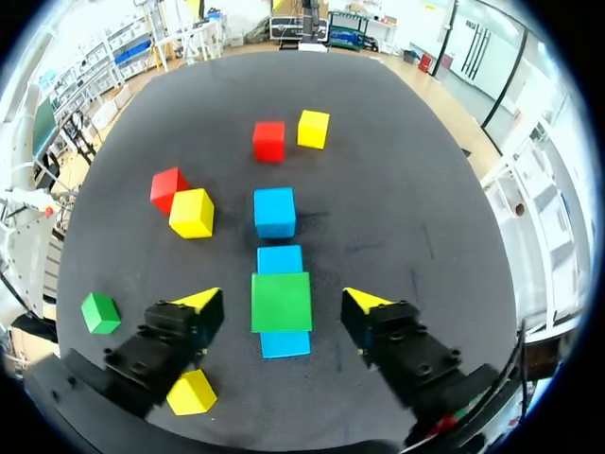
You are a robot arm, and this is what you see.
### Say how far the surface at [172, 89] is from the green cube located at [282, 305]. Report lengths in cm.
~46.2 centimetres

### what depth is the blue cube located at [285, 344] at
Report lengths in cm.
~10.7 centimetres

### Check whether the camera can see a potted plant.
no

